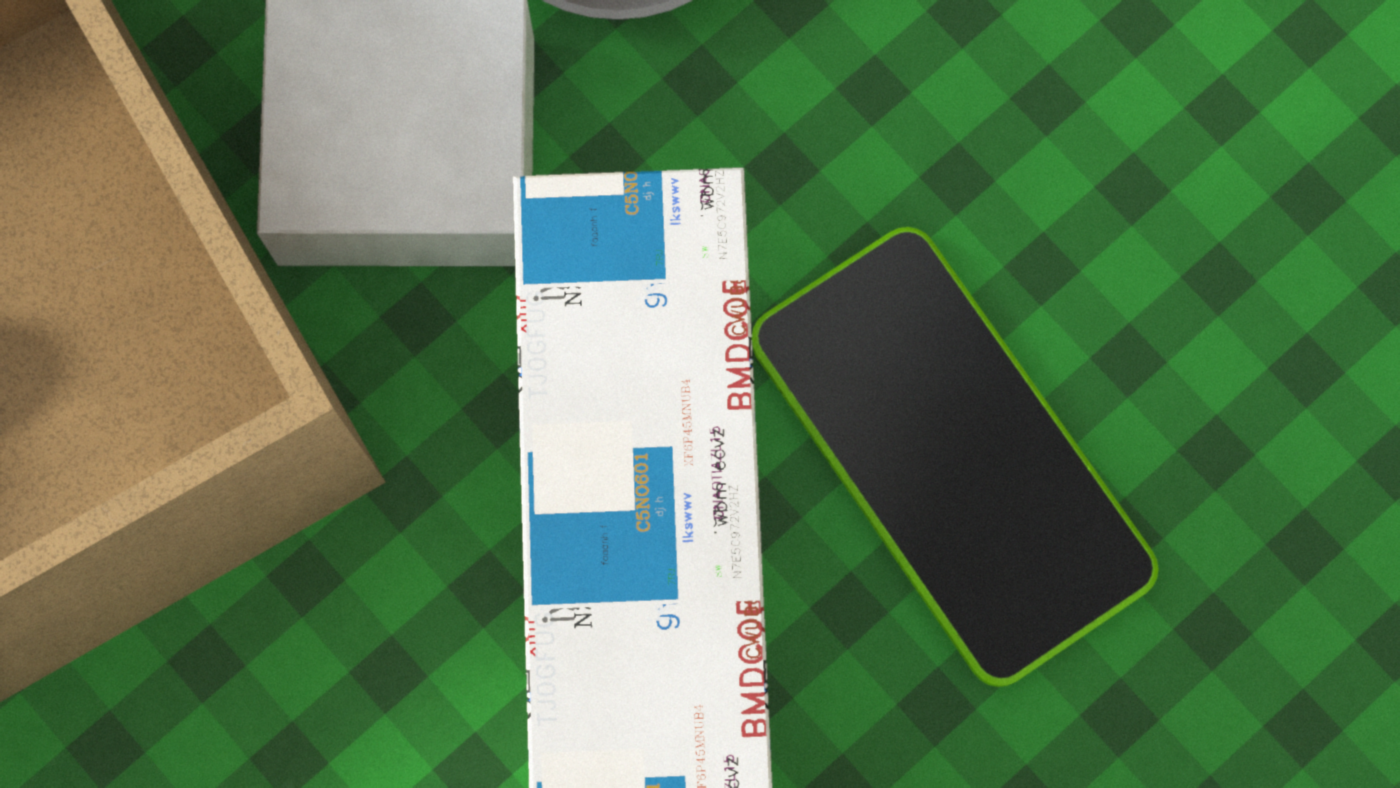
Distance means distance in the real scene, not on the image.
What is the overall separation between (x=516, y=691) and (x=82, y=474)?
15.5cm

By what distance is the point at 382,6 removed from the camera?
795mm

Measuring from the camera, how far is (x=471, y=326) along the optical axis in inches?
32.17

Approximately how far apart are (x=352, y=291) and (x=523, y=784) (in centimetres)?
16.9

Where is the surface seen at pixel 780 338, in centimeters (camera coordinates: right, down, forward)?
(2.6, -1.8, 80.8)

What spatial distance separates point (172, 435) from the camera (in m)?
0.807

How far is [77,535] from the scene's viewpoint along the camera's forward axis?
0.682 metres

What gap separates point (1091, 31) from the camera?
2.750 feet

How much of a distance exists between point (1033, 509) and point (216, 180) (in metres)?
0.287

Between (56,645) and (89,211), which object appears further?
(89,211)

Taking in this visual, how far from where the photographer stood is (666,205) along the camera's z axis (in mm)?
619

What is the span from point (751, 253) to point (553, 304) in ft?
0.708

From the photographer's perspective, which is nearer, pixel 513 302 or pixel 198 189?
pixel 198 189

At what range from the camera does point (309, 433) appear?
0.700 metres

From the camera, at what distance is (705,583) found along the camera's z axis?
0.601 meters

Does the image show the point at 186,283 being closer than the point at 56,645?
No

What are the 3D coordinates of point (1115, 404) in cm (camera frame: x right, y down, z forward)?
(13.4, 0.3, 81.2)

